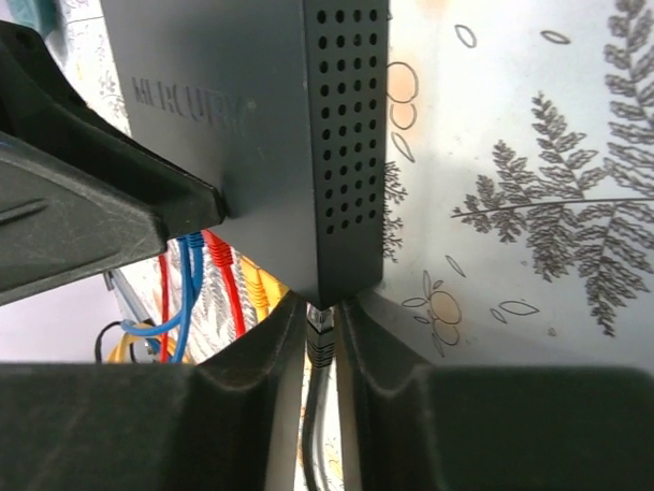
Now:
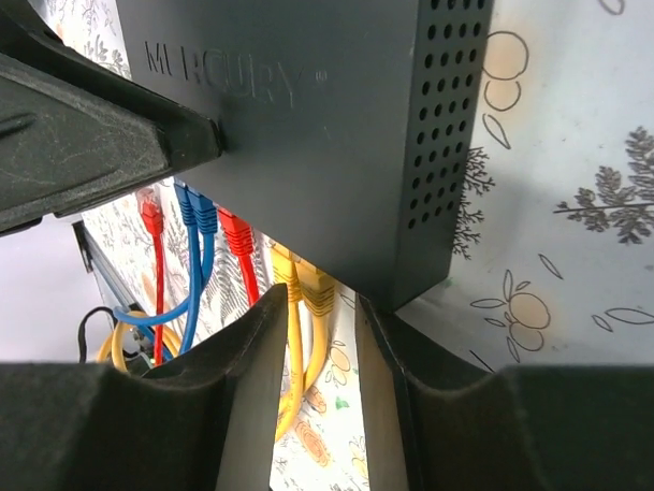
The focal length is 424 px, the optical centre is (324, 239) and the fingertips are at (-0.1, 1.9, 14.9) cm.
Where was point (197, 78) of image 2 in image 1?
[170, 109]
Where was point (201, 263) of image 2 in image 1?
[192, 276]
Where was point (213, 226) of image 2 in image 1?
[200, 240]
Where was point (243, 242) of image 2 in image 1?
[223, 254]
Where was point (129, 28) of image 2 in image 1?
[119, 66]
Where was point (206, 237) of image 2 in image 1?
[195, 251]
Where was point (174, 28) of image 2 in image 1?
[149, 66]
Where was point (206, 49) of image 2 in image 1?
[175, 83]
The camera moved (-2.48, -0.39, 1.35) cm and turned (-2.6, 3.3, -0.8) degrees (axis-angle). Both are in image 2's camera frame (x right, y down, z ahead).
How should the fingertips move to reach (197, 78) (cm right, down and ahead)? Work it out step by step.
Same point in image 1: (170, 109)
Lens distortion: small
Corrected for the turn = (170, 109) rotated by (2.6, -3.3, 0.8) degrees = (141, 82)
Shift in x = 141 - 197 = -56 px
Pixels from centre = 141 - 324 = -183 px
Depth = (focal length · move right - pixels from centre · move ahead) / shift = (424 · (-2.48) - (-183) · 1.35) / (-56) = (-1051.52 - (-247.05)) / (-56) = -804.47 / (-56) = 14.4 cm
Right of the camera = (x - centre x) · depth / focal length = (197 - 324) · 14.4 / 424 = -4.3 cm
Down from the camera = (y - centre y) · depth / focal length = (78 - 239) · 14.4 / 424 = -5.5 cm
Offset = (right, down, depth) - fingertips = (-4.3, -5.5, 14.4) - (-0.1, 1.9, 14.9) = (-4.2, -7.4, -0.5) cm
Would closing now pinch that exact spot? no
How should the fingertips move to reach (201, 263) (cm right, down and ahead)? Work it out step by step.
Same point in image 1: (192, 276)
Lens distortion: small
Corrected for the turn = (192, 276) rotated by (2.6, -3.3, 0.8) degrees = (165, 255)
Shift in x = 165 - 201 = -36 px
Pixels from centre = 165 - 324 = -159 px
Depth = (focal length · move right - pixels from centre · move ahead) / shift = (424 · (-2.48) - (-159) · 1.35) / (-36) = (-1051.52 - (-214.65)) / (-36) = -836.87 / (-36) = 23.2 cm
Right of the camera = (x - centre x) · depth / focal length = (201 - 324) · 23.2 / 424 = -6.7 cm
Down from the camera = (y - centre y) · depth / focal length = (263 - 239) · 23.2 / 424 = 1.3 cm
Offset = (right, down, depth) - fingertips = (-6.7, 1.3, 23.2) - (-0.1, 1.9, 14.9) = (-6.6, -0.6, 8.3) cm
Would closing now pinch that exact spot? no
